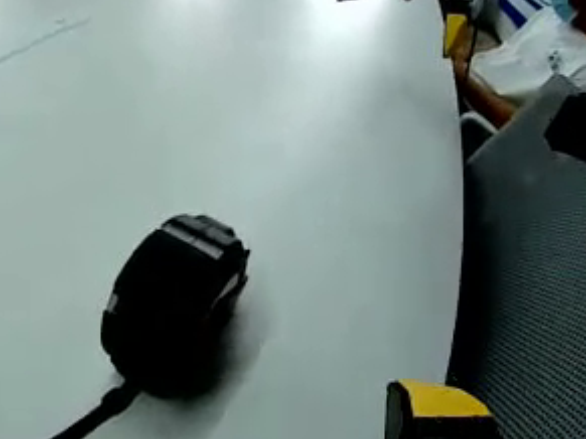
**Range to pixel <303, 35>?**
66.2 cm

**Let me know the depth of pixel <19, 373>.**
19.3 cm

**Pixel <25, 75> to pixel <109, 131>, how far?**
17.4 cm

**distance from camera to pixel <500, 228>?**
37.9 cm

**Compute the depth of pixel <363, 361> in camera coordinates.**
26.8 cm

